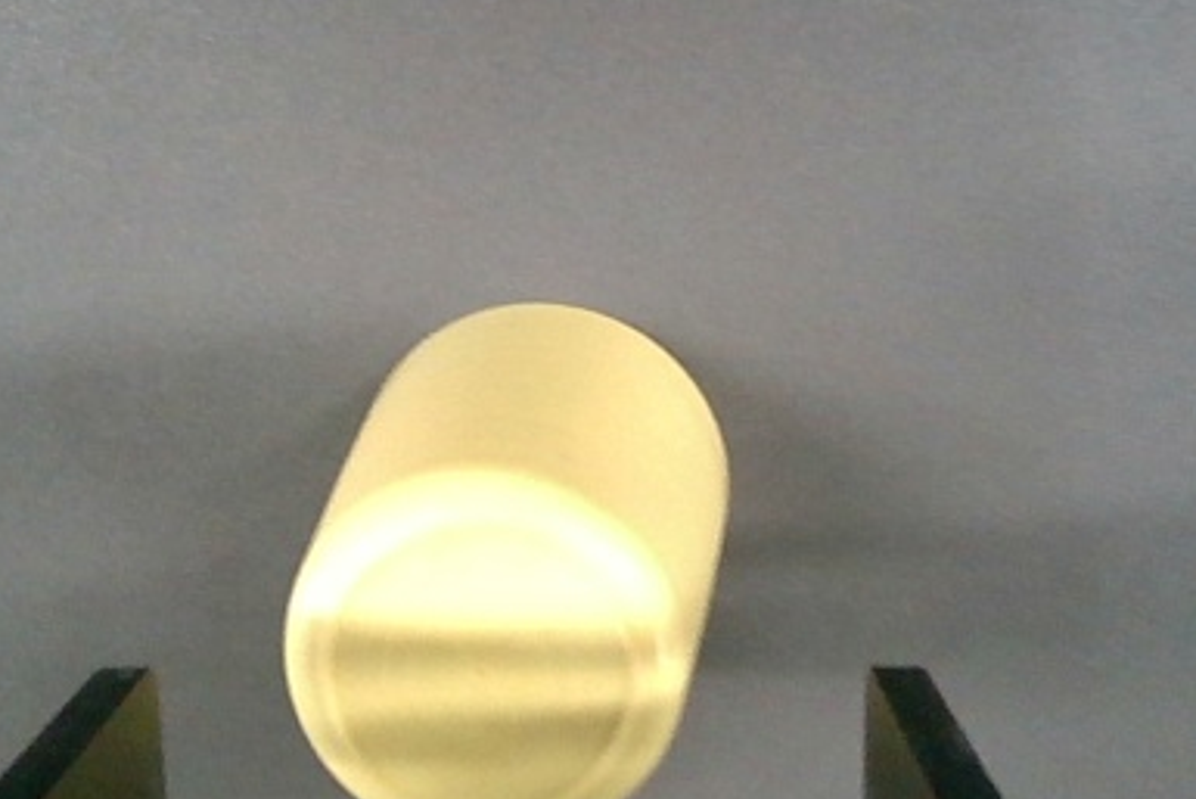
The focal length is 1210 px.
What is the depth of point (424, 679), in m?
0.163
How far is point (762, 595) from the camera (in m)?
0.248
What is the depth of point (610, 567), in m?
0.160
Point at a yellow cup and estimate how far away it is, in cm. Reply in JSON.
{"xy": [514, 579], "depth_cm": 16.0}
